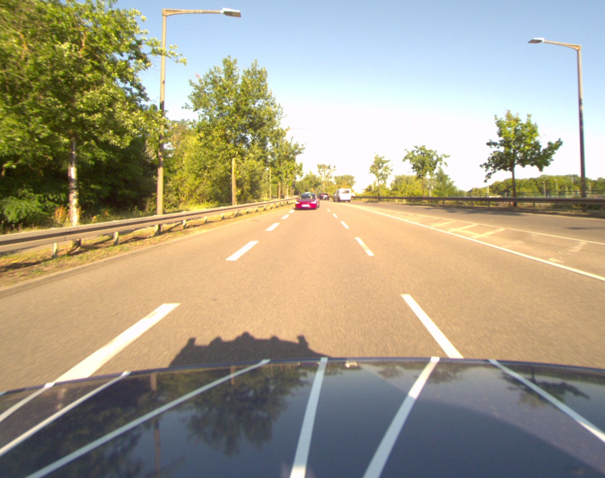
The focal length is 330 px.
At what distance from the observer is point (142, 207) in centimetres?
2392

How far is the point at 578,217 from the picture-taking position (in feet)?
48.4

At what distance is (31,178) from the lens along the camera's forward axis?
45.9ft

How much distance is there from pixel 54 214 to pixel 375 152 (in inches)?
1480

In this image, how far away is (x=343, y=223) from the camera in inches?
651

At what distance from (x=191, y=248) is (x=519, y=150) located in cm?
1982

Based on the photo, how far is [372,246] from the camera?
32.2 feet

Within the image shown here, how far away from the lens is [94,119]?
8286 mm

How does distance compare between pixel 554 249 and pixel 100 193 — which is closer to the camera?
pixel 554 249

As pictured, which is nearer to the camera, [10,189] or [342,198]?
[10,189]

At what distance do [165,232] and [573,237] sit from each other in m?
14.5

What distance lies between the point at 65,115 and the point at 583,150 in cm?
2073

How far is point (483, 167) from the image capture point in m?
22.7

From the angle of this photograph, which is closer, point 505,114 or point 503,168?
point 505,114

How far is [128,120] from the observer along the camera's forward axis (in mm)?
9705

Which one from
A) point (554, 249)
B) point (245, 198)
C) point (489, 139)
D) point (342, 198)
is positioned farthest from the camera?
point (342, 198)

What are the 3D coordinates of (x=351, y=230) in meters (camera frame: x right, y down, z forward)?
(2.08, -0.39, 13.65)

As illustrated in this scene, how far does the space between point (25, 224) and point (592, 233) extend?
20837 millimetres

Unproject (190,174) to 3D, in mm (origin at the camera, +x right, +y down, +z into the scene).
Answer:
(-10386, -6155, 31059)

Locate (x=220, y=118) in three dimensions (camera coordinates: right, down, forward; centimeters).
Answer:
(-477, -714, 1898)

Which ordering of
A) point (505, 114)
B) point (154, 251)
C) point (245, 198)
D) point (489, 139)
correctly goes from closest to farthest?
point (154, 251), point (505, 114), point (489, 139), point (245, 198)

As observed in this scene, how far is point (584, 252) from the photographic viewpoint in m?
7.70

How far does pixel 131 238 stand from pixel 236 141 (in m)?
9.72
